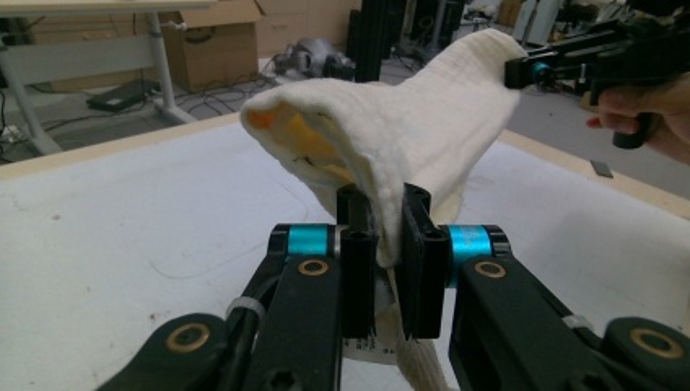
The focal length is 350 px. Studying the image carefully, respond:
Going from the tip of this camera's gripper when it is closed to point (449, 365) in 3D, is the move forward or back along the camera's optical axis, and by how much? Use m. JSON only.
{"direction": "forward", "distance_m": 0.115}

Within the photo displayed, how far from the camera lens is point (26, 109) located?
1.454 metres

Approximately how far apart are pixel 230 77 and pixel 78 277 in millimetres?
2431

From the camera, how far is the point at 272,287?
7.3cm

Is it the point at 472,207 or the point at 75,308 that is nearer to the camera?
the point at 75,308

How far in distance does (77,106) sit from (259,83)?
1112 millimetres

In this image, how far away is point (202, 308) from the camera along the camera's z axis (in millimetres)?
249

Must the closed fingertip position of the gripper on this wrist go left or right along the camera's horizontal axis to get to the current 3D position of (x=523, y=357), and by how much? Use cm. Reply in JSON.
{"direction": "right", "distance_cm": 1.7}

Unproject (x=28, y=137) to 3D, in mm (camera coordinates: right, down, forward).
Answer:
(-1485, -272, 1642)

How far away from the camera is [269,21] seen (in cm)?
281.6

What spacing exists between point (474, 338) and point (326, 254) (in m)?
0.035

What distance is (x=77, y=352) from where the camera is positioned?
0.216 metres

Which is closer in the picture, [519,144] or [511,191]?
[511,191]

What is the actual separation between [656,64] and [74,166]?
537mm

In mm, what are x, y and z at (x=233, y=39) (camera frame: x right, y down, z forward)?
(-740, -1030, 2328)

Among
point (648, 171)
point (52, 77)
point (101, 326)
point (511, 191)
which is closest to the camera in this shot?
point (101, 326)

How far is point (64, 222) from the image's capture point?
30.7 centimetres

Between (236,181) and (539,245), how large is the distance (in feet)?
1.027

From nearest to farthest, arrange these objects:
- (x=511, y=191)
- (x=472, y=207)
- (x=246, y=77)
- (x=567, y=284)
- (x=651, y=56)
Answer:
(x=651, y=56) < (x=567, y=284) < (x=472, y=207) < (x=511, y=191) < (x=246, y=77)

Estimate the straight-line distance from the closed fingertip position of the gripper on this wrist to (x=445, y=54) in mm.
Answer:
225

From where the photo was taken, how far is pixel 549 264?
31.7 centimetres

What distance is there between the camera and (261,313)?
0.066 meters

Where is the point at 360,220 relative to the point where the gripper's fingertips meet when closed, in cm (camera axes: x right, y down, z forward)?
(-0.6, -0.1, -2.7)

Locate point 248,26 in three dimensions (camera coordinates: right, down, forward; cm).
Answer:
(-65.2, -113.1, 235.8)

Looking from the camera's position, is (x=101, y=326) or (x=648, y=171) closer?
(x=101, y=326)

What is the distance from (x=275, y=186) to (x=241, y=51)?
7.676 feet

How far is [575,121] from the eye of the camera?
2578 millimetres
